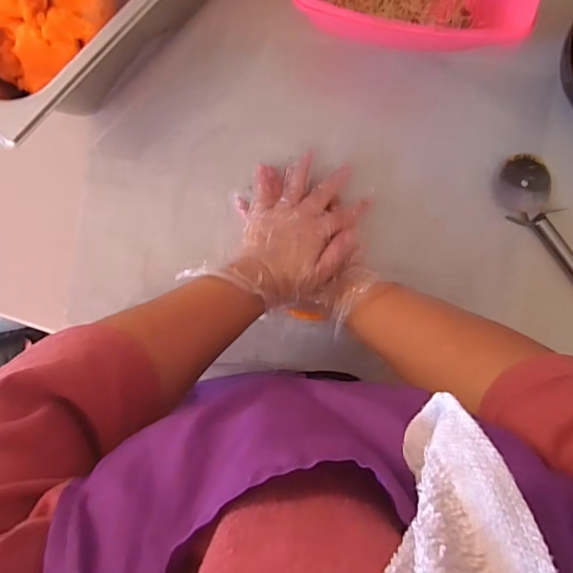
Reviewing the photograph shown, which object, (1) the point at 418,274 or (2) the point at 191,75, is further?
(1) the point at 418,274

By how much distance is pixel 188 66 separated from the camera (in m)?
0.451

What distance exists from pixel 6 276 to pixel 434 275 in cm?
47.1

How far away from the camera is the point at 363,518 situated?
0.160m

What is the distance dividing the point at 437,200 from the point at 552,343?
7.55 inches

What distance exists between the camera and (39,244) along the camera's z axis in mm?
489

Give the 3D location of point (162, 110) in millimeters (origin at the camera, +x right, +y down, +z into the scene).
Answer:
(-134, -192, 465)

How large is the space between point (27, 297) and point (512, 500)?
1.680 ft

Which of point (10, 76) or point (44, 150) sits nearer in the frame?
point (10, 76)

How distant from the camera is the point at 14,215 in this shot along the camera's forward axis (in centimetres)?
48.3

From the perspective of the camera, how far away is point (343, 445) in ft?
0.606

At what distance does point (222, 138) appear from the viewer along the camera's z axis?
48.1cm

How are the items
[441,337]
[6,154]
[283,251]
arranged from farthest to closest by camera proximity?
[6,154], [283,251], [441,337]

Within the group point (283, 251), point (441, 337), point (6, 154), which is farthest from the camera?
point (6, 154)

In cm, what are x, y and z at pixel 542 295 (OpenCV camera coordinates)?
(27.2, 0.6, 48.1)

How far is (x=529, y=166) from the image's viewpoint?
471 millimetres

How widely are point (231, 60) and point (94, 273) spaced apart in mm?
273

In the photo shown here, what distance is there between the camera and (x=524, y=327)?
1.587 ft

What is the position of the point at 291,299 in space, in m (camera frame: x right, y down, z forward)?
(0.005, 0.009, 0.434)

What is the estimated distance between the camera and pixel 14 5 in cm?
33.3

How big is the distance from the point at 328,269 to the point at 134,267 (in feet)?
0.714

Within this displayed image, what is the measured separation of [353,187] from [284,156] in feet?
0.285

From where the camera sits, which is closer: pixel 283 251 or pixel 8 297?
pixel 283 251
